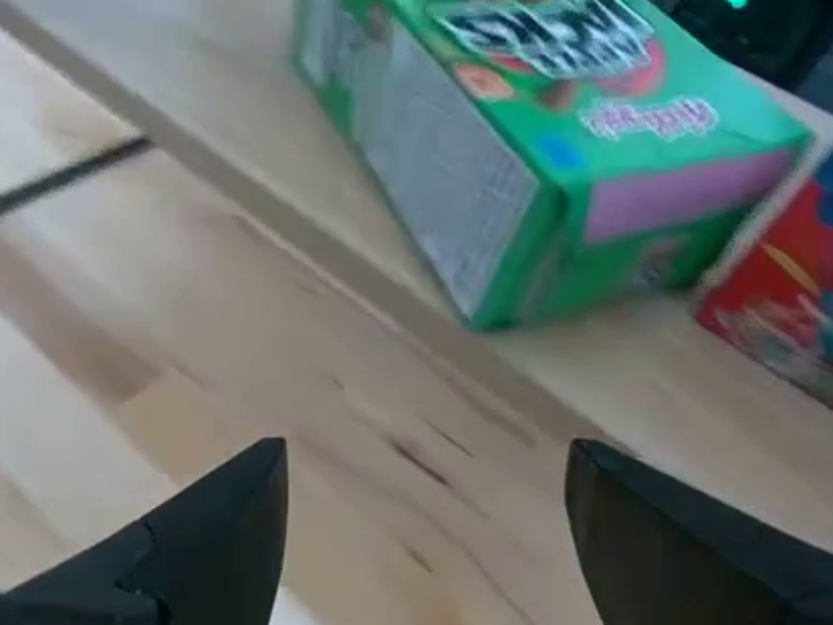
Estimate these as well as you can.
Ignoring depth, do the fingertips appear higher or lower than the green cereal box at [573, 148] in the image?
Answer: lower
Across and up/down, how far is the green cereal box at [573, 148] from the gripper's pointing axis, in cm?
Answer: right: 2.8 centimetres, up: 5.0 centimetres
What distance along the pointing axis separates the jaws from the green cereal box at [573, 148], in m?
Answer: ~0.031 metres
